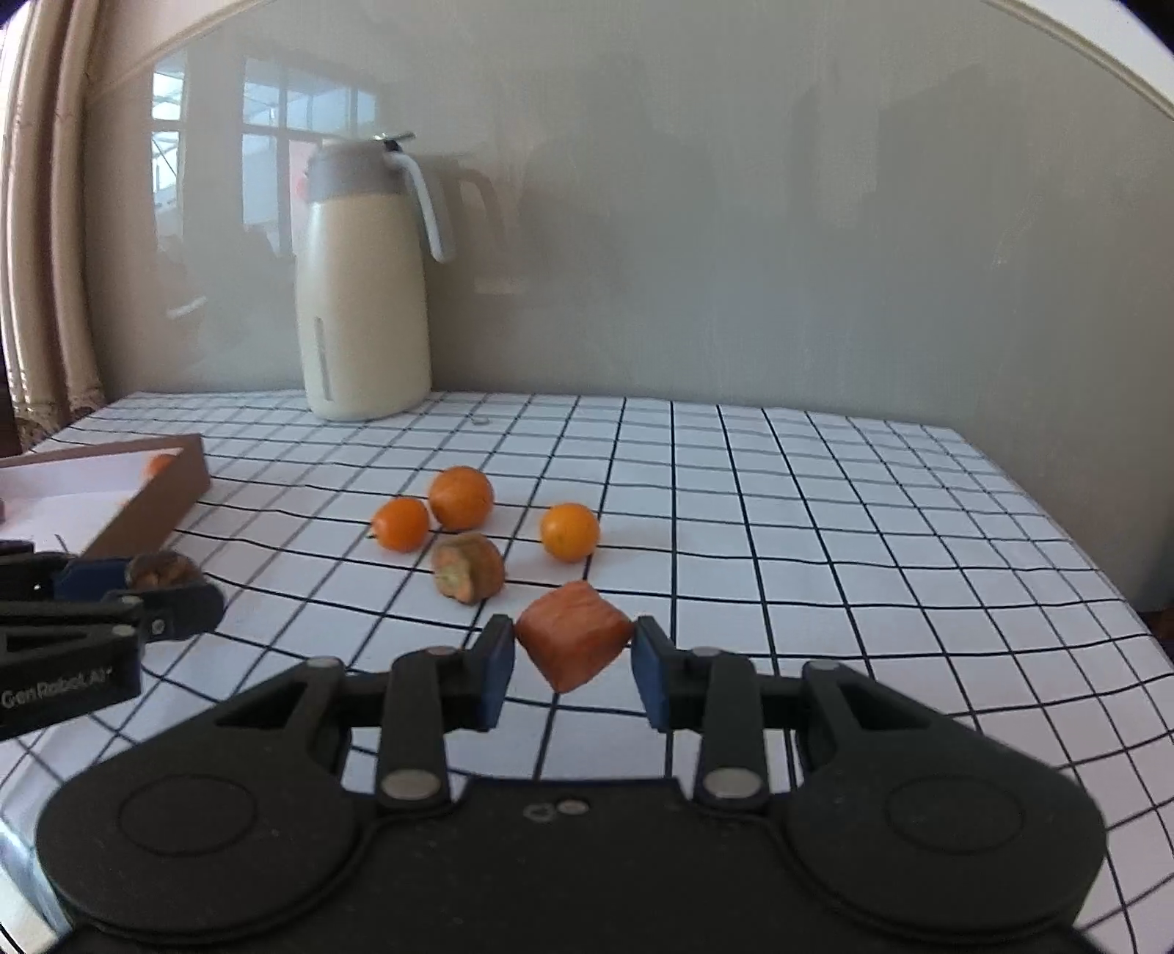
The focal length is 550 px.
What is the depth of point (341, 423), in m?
0.502
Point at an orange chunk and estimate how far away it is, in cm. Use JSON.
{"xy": [574, 644], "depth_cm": 13.1}
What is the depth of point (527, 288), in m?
0.538
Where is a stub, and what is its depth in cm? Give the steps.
Position in the image: (468, 567)
Edges: (463, 534), (473, 605)
Apparent size = sqrt((473 - 463)^2 + (605 - 534)^2) = 72 px
True size: about 3.5 cm
Distance = focal length * true size / apparent size = 550 * 3.5 / 72 = 26.7 cm
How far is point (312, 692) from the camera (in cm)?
7.7
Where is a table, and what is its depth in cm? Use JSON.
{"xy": [844, 514], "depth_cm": 35.1}
